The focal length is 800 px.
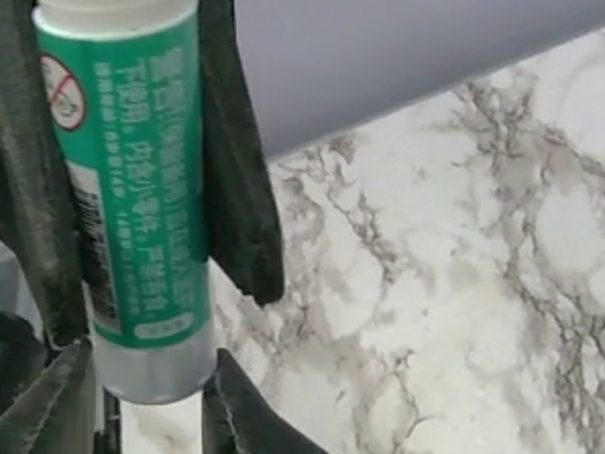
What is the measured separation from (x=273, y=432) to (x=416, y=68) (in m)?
0.69

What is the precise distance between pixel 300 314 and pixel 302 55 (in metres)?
0.25

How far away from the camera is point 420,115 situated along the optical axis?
718 mm

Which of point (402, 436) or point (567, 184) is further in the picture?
point (567, 184)

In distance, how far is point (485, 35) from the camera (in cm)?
75.5

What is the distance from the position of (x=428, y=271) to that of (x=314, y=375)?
4.46 inches

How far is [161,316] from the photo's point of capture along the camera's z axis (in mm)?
110

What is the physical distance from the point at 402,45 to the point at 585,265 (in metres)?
0.28

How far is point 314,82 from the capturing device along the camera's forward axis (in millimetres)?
752

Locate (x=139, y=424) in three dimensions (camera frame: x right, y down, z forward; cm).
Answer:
(-12.2, 14.9, 58.5)

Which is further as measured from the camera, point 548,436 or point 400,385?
point 400,385

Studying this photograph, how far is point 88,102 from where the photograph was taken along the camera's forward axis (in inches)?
3.58

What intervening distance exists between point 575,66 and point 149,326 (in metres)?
0.65

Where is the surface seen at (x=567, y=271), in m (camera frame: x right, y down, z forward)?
(0.174, 0.030, 0.562)

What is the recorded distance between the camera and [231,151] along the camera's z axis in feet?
0.34

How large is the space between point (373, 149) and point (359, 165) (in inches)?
0.82

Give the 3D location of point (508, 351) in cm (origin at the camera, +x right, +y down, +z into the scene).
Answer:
(13.0, 8.0, 53.3)

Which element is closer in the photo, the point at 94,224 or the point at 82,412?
the point at 94,224

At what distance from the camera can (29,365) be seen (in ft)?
1.67

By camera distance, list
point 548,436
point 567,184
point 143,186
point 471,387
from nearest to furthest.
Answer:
point 143,186 → point 548,436 → point 471,387 → point 567,184

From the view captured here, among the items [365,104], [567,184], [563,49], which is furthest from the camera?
[365,104]

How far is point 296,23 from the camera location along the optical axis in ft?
2.33

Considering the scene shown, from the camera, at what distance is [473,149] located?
0.67 m
